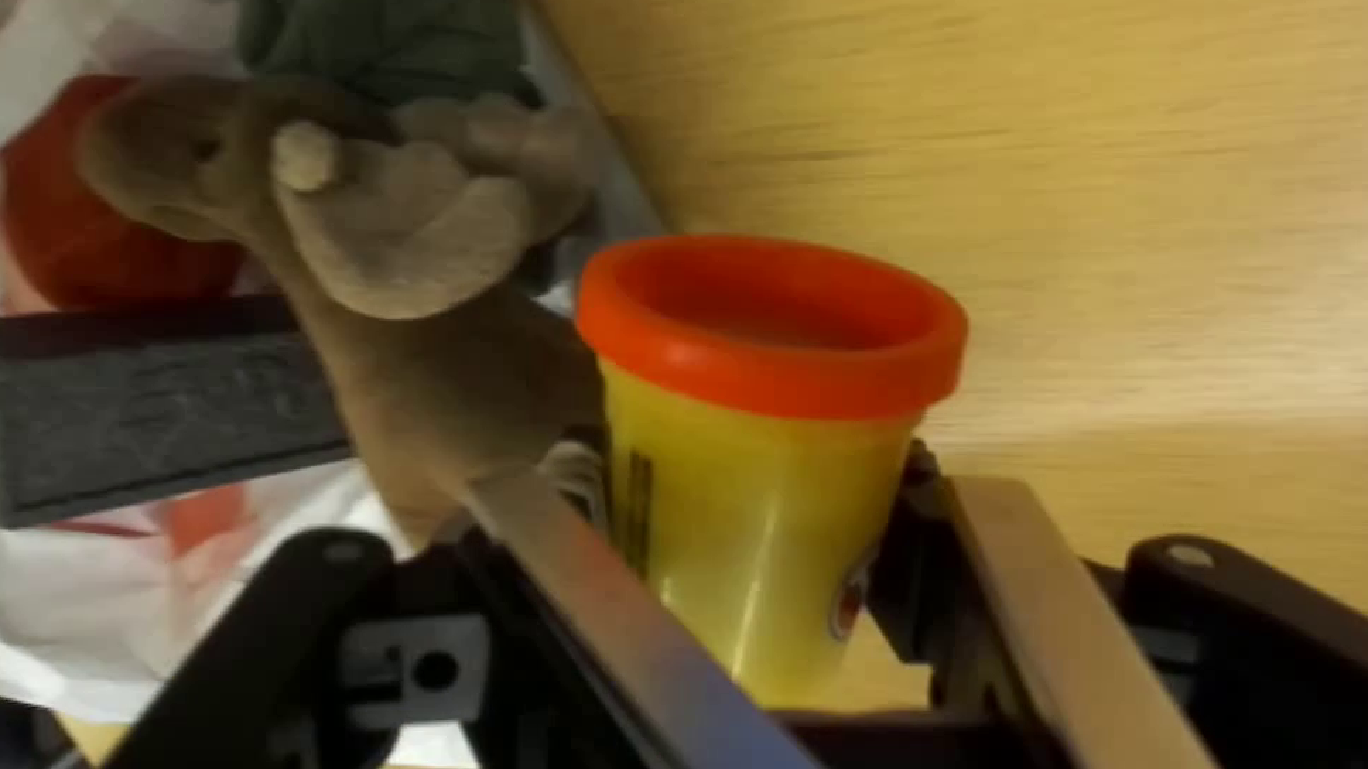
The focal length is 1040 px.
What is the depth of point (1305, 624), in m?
0.108
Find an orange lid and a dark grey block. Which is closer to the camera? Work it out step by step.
Orange lid: pixel (824, 356), depth: about 11.6 cm
Dark grey block: pixel (158, 403), depth: about 28.5 cm
Depths: 11.6 < 28.5
Closer to the camera: orange lid
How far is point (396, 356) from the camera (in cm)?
23.4
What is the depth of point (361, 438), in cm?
24.7
